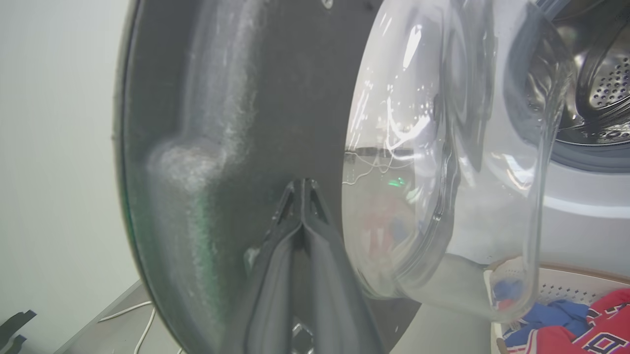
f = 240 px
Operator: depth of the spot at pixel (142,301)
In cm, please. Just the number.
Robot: 78.9
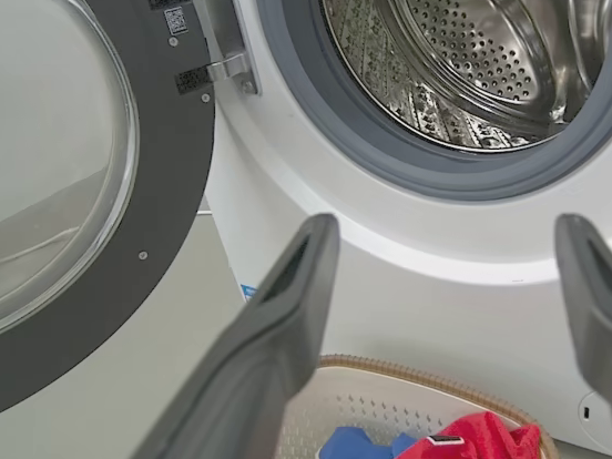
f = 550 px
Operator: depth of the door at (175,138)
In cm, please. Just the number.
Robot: 54.6
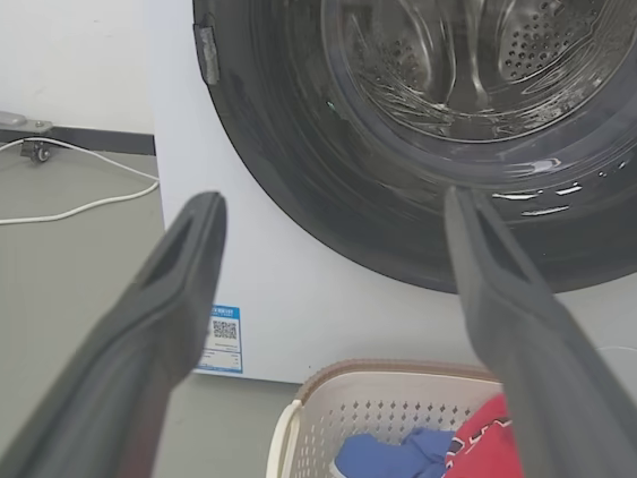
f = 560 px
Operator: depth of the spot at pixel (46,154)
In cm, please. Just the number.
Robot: 125.7
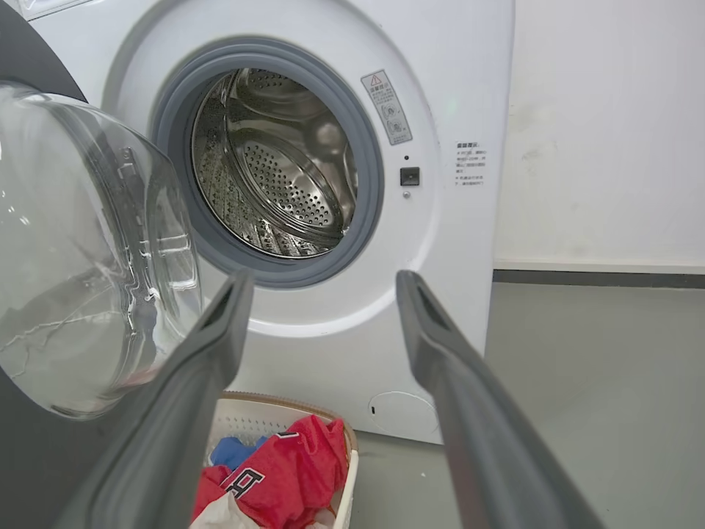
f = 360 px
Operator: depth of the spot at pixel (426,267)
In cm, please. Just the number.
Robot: 47.4
